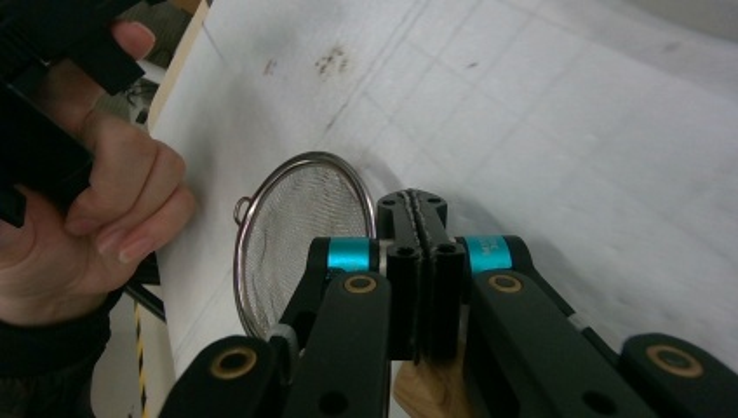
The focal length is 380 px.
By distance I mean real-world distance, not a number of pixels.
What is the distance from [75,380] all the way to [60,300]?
92 mm

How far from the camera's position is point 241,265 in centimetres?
15.0

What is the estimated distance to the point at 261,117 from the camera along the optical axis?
0.188 meters

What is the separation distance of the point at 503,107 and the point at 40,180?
184 mm

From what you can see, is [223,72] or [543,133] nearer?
[543,133]

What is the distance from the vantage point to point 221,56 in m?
0.242

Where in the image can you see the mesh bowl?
(295, 234)

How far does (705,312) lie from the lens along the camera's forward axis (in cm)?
6.6

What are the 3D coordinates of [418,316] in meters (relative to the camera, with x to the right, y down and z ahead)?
(0.009, 0.020, 0.072)

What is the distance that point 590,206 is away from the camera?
0.081 meters

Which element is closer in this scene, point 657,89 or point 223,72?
point 657,89

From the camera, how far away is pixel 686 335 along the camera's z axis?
0.067m

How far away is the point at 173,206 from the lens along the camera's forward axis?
0.637 ft

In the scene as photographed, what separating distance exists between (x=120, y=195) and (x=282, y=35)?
111mm

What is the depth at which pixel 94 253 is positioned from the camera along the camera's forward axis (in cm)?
19.8

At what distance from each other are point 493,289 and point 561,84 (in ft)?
0.195

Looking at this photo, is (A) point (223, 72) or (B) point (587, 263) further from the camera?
(A) point (223, 72)

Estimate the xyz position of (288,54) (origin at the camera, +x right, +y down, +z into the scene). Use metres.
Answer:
(-0.040, -0.075, 0.185)
